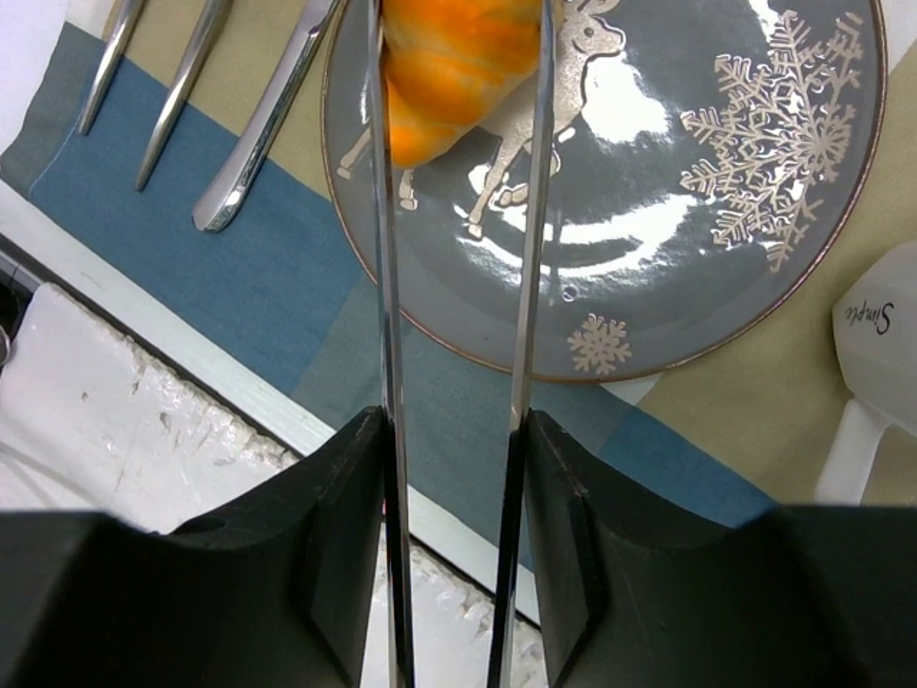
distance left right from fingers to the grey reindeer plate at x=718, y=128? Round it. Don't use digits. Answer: Right ten centimetres
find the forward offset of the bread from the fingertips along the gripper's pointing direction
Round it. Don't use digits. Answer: Eleven centimetres
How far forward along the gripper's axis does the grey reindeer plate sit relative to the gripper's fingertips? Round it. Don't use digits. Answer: Twelve centimetres
